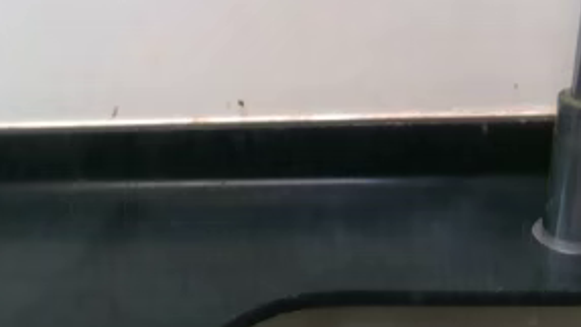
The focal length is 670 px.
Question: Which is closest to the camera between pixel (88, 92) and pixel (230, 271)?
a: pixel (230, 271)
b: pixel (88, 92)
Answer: a

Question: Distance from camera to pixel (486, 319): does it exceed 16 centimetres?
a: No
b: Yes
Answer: b

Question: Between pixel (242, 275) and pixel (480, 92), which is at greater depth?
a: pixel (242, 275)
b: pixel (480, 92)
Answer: b

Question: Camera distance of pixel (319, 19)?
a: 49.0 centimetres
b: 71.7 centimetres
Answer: a

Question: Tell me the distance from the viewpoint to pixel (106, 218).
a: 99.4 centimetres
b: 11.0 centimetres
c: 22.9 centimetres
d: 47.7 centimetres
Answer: d

